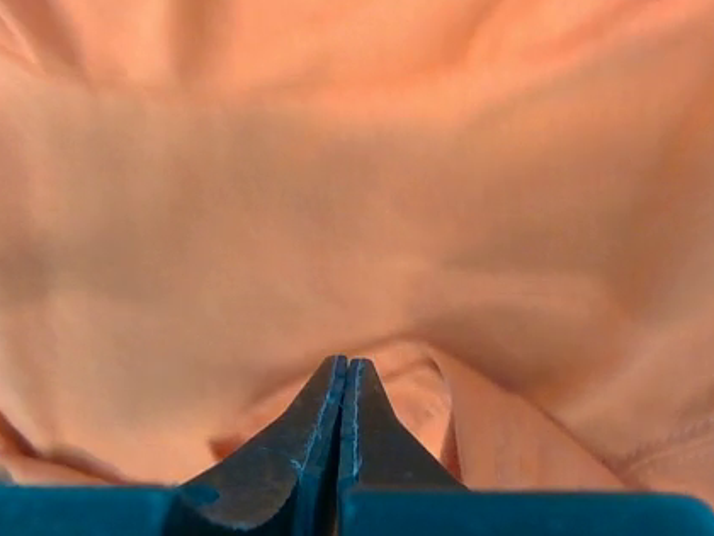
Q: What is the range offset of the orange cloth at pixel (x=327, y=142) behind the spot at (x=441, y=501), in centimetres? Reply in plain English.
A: 13.1 cm.
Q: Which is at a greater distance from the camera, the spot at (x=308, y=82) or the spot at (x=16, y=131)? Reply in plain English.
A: The spot at (x=16, y=131) is farther.
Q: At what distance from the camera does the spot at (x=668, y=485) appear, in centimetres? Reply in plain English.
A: About 16.9 cm.
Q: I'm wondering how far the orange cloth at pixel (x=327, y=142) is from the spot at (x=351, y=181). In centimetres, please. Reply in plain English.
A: I get 1.1 cm.
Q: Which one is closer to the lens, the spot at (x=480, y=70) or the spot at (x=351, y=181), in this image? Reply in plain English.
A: Should be the spot at (x=480, y=70).
